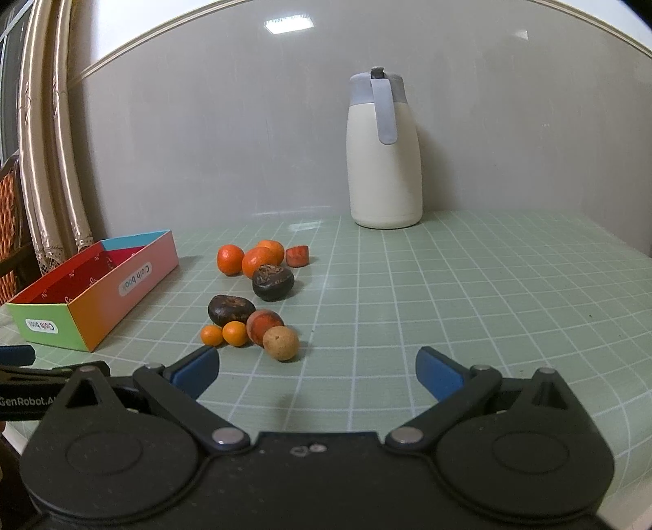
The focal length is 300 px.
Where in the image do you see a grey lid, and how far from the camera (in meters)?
[362, 90], 0.412 meters

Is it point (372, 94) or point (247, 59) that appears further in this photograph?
point (247, 59)

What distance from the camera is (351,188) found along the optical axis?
1.642 ft

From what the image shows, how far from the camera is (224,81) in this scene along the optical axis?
21.30 inches

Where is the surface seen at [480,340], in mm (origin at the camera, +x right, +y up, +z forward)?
(127, -51, 212)

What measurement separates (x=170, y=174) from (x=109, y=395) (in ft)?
2.351

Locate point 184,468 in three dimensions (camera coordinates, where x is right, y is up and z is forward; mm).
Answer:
(-24, -35, 43)

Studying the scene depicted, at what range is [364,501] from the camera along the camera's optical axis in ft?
0.129

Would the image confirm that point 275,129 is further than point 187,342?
Yes

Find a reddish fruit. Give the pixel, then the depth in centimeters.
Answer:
(263, 325), 22.8 centimeters

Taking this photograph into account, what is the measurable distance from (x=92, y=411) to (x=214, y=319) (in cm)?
20.7

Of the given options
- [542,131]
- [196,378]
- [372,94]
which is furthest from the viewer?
[542,131]

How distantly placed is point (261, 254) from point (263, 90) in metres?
0.413

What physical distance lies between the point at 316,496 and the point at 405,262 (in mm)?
348

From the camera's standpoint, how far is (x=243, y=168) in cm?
61.8

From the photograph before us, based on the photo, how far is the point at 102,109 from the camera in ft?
1.946

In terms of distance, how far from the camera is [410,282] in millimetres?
315

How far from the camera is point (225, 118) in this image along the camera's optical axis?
1.891ft

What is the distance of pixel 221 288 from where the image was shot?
0.355 m

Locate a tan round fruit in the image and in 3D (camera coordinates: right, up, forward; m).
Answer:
(281, 343), at (-0.026, -0.048, 0.211)
